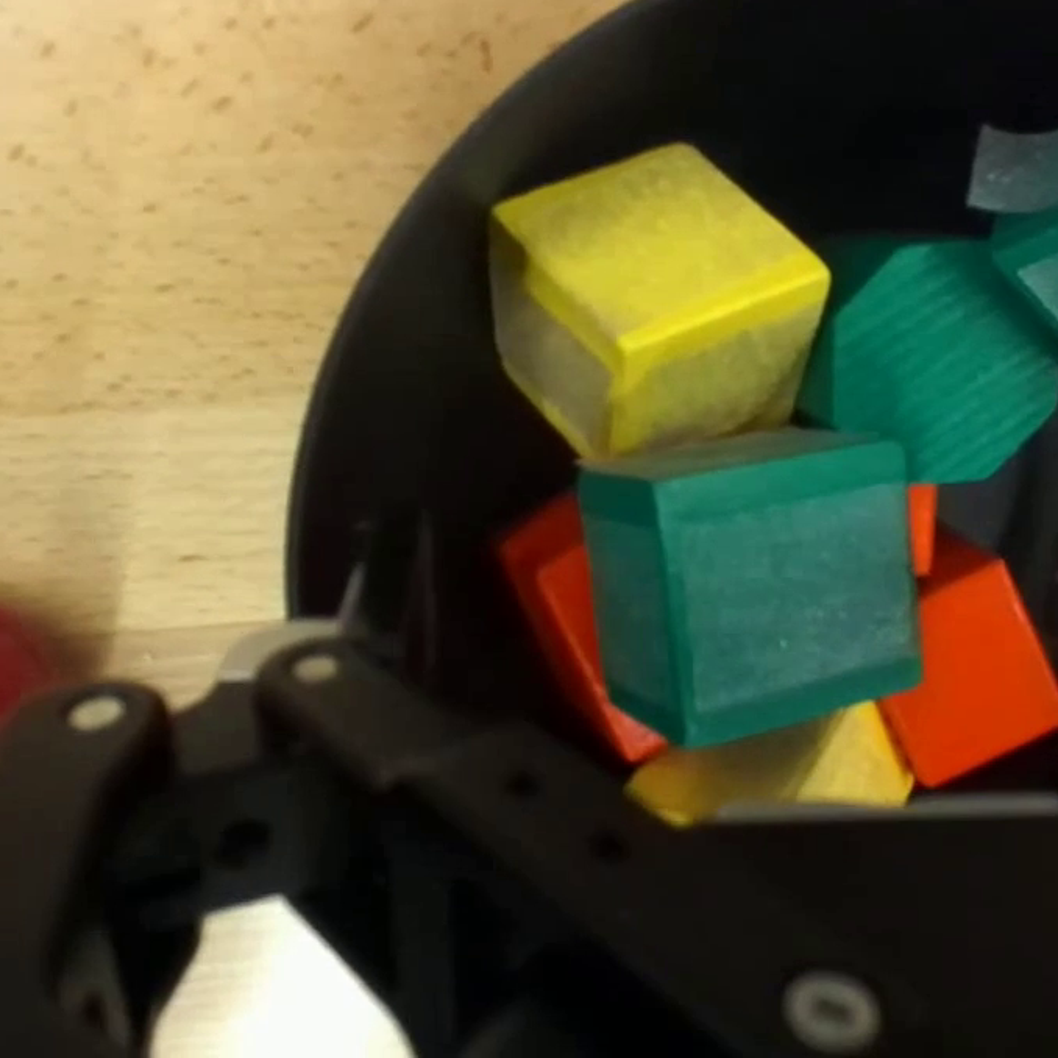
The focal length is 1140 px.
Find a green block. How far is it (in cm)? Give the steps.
Position in the image: (795, 606)
Edges: (595, 610), (911, 562)
Size in pixels = √((911 - 595)² + (610 - 562)²) = 320 px
True size ≈ 4.6 cm
Distance = focal length · true size / size in pixels = 1140 · 4.6 / 320 = 16.4 cm
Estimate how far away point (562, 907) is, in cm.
7.5
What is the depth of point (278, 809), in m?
0.106
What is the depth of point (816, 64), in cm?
16.1
